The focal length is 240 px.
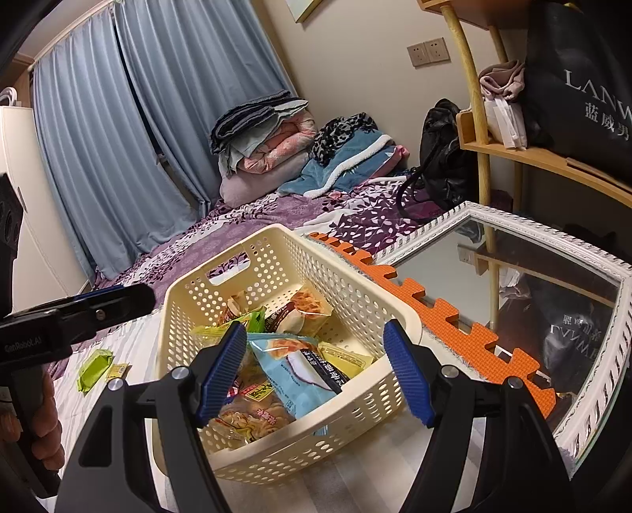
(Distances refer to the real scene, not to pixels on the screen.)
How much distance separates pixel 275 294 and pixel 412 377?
0.32m

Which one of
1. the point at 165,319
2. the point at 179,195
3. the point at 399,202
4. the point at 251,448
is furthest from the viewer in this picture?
the point at 179,195

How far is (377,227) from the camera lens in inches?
25.18

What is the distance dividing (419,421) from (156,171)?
1.58 metres

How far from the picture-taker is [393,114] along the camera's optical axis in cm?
86.3

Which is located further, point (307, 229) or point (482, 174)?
point (307, 229)

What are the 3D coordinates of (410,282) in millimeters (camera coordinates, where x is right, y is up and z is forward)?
(126, -30, 303)

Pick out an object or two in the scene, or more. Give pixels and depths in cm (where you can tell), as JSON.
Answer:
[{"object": "cream perforated basket", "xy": [342, 288], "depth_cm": 21.0}, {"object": "small yellow packet", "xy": [118, 369]}, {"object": "orange foam mat", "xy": [435, 312], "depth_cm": 24.9}, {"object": "green packet", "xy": [93, 364]}]

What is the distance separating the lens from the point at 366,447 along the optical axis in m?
0.15

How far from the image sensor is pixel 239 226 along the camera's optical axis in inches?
41.00

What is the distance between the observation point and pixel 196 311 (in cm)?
32.7

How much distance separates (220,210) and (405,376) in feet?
4.52

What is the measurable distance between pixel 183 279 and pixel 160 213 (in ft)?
4.25

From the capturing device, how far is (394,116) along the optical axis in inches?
34.08

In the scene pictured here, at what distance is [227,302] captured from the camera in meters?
0.32

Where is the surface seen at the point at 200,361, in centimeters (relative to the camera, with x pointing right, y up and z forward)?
(-4.4, -3.9, 8.0)

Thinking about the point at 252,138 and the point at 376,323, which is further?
the point at 252,138

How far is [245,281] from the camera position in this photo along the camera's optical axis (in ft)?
1.15
